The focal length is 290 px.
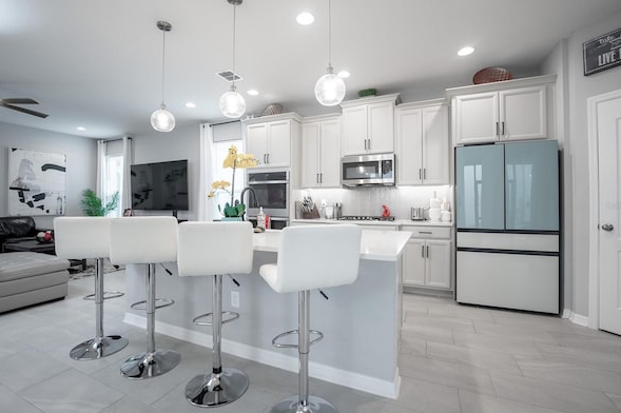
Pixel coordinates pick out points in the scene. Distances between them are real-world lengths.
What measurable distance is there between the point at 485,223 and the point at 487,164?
66 cm

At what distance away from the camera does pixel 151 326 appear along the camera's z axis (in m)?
2.05

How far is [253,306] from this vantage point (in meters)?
2.18

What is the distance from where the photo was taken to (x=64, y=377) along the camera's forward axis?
192cm

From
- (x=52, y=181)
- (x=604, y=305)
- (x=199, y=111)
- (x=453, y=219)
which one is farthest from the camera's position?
(x=52, y=181)

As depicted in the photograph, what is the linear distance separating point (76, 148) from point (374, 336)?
8.25 meters

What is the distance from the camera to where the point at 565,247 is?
3.04 meters

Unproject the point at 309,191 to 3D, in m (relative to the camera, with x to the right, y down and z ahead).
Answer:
(-0.02, -0.26, 4.92)

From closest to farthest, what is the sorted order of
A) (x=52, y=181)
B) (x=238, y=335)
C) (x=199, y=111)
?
(x=238, y=335)
(x=199, y=111)
(x=52, y=181)

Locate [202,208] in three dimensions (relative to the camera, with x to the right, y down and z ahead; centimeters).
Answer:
(-221, 3, 590)

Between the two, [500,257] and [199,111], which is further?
[199,111]

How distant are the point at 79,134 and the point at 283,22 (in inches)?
264

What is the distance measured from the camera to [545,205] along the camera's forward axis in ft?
10.1

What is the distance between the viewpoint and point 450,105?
12.4ft

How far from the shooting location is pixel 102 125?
6120 millimetres

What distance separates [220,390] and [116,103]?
500 centimetres

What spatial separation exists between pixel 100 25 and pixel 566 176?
191 inches

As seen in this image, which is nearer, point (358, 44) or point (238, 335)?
point (238, 335)

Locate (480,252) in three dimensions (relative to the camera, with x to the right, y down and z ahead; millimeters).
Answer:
(1920, 519, 3317)

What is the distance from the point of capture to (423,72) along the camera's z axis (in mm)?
3720

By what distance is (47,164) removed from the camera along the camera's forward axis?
631 centimetres

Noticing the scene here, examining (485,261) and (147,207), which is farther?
(147,207)

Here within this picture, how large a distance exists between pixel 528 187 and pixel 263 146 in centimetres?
356
